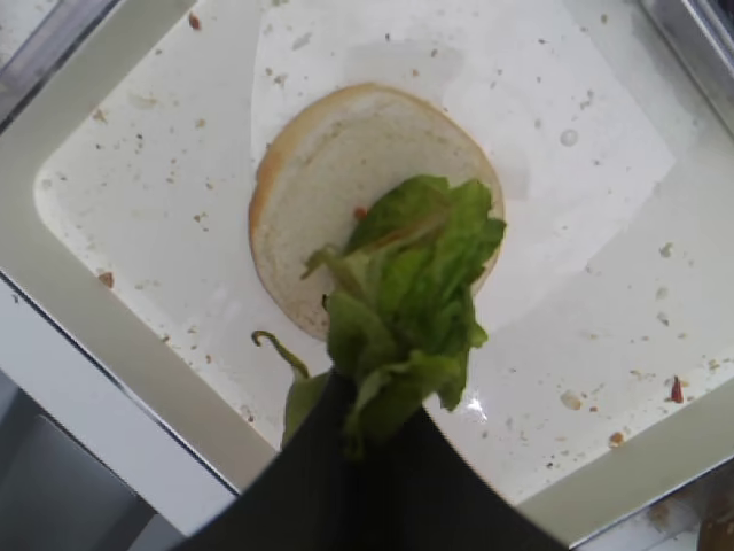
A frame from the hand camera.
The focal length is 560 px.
Distance (the surface at (x=475, y=363), the surface at (x=270, y=132)): 120 mm
range to the surface at (x=115, y=300): 226 mm
camera depth of the surface at (x=68, y=256): 220 mm
the surface at (x=538, y=380) camera range: 227 mm
depth of the surface at (x=348, y=465): 85 mm
the surface at (x=270, y=132) depth: 203 mm
